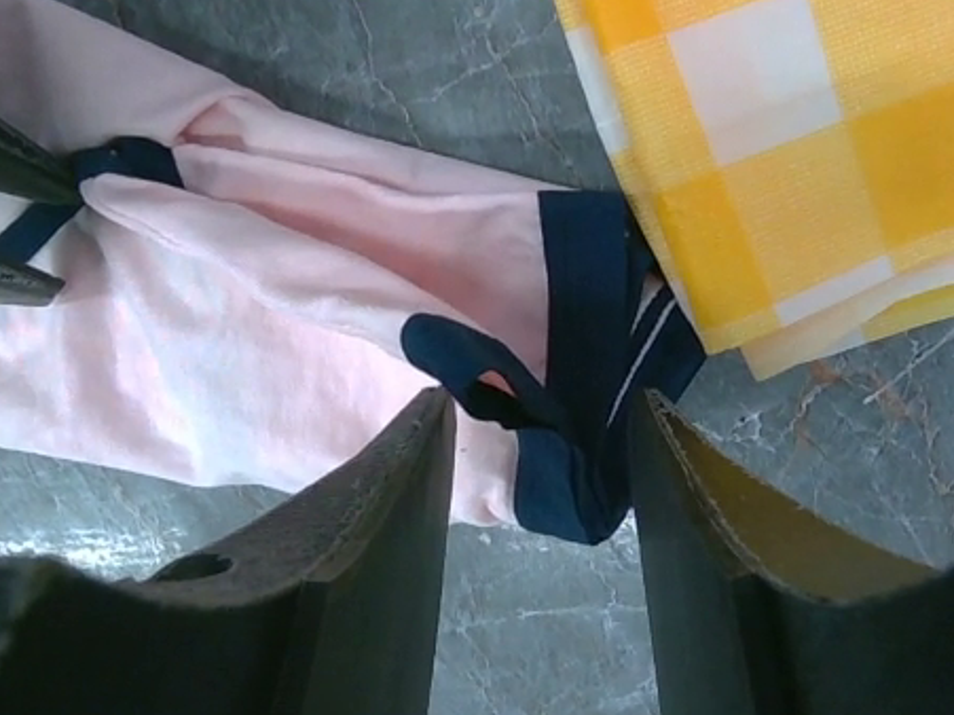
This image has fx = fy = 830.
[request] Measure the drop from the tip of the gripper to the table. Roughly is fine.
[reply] I'd estimate 0.03 meters.
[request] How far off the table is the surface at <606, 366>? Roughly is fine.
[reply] Its height is 0.02 meters.
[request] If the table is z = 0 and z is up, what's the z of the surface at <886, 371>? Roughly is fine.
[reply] Its height is 0.00 meters.
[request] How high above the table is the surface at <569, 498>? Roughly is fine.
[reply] Its height is 0.03 meters.
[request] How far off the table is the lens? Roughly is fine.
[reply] The camera is at 0.17 meters.
